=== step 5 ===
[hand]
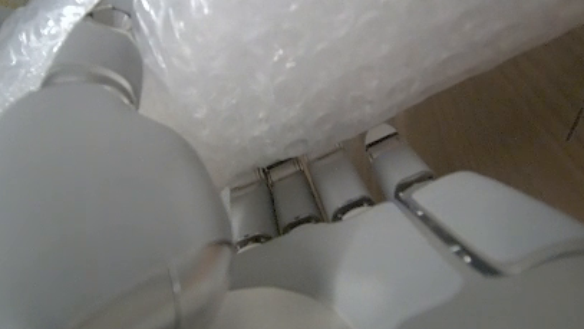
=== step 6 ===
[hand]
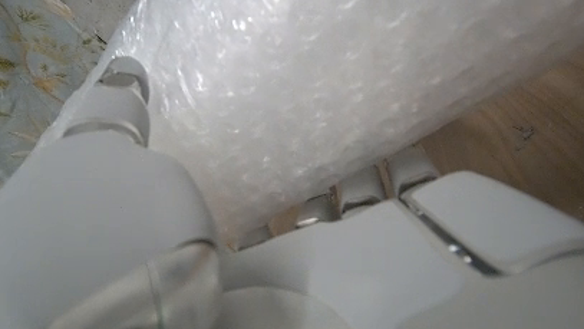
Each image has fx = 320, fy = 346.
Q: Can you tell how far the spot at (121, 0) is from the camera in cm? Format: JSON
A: {"estimate_cm": 82.6}
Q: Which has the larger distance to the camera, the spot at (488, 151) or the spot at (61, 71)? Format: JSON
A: {"estimate": "spot at (61, 71)"}
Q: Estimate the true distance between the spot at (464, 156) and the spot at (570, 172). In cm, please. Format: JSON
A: {"estimate_cm": 10.2}
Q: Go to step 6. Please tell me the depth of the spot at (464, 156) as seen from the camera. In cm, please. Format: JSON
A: {"estimate_cm": 33.2}
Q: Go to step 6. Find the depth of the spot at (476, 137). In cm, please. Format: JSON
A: {"estimate_cm": 34.0}
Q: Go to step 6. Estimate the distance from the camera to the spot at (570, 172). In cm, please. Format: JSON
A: {"estimate_cm": 23.2}
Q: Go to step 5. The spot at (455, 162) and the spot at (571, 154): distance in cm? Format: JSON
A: {"estimate_cm": 7.2}
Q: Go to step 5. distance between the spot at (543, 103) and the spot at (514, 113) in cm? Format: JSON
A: {"estimate_cm": 1.7}
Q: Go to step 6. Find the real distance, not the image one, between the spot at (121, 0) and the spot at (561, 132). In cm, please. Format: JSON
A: {"estimate_cm": 96.7}
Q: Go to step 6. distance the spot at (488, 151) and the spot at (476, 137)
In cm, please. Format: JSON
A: {"estimate_cm": 3.4}
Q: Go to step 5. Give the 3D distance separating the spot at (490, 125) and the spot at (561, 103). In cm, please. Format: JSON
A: {"estimate_cm": 4.3}
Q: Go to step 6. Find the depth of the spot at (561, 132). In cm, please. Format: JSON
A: {"estimate_cm": 26.0}
